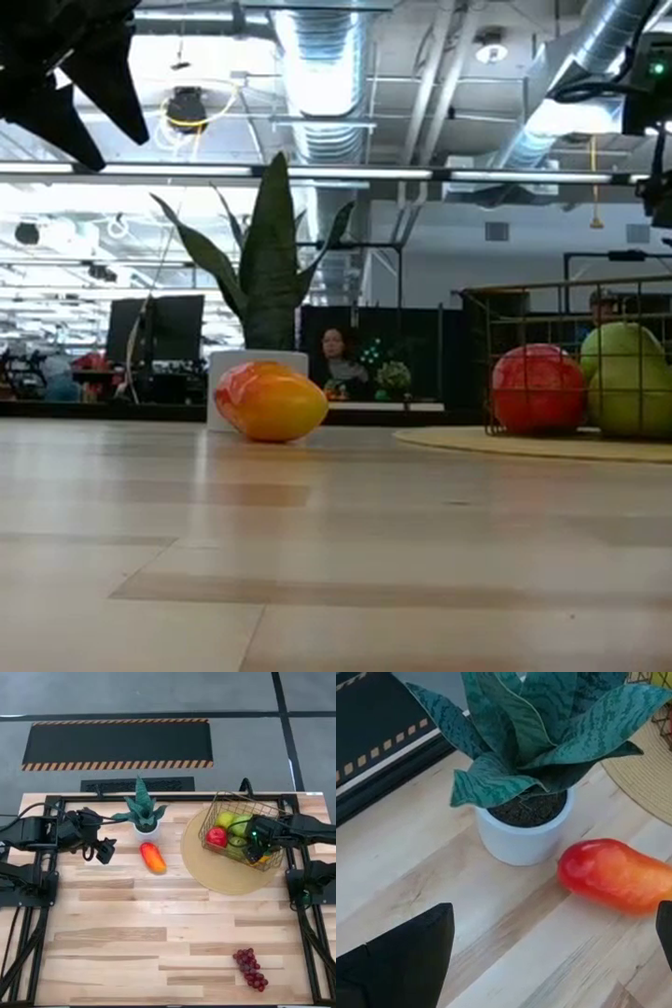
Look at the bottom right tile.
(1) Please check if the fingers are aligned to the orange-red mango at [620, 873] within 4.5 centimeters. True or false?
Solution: false
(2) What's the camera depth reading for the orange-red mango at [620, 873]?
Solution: 29.8 centimeters
